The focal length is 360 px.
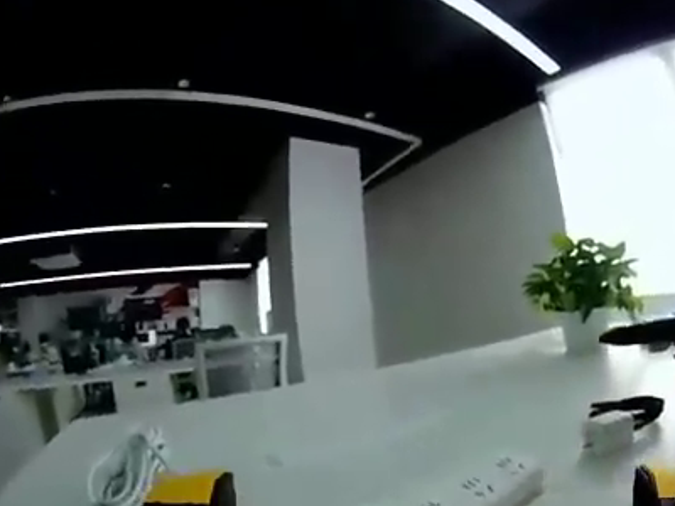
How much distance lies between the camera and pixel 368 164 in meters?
3.897

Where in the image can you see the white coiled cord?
(127, 473)

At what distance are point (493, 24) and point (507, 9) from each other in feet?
1.067

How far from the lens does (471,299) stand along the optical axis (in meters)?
2.850

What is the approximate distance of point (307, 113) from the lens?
2898mm

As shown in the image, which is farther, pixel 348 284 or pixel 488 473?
pixel 348 284

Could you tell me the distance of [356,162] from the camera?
341.9 centimetres

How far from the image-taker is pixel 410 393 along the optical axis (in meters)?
0.700

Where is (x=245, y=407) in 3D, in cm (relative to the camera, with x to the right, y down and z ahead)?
(-22.7, 33.9, 75.2)

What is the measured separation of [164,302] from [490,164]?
455.1 cm

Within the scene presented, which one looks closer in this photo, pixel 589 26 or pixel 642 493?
pixel 642 493

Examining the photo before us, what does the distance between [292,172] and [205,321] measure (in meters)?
2.860

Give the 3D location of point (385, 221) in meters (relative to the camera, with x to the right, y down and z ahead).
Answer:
(0.525, -0.348, 3.950)

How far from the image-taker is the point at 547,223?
7.458 feet

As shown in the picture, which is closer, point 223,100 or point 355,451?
point 355,451

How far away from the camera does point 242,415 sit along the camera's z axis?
2.203 feet

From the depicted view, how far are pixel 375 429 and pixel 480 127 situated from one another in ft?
9.852

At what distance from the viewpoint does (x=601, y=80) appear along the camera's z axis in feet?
6.240
